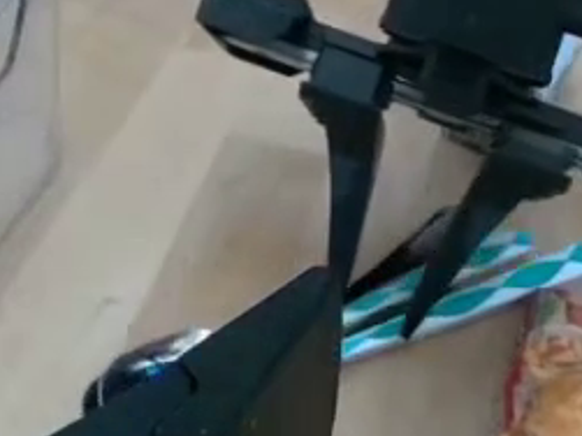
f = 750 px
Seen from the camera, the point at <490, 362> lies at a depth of 10.8 inches.
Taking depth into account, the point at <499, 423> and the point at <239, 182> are 5.7 inches apart.
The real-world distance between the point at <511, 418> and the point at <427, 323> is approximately 2.4 inches.
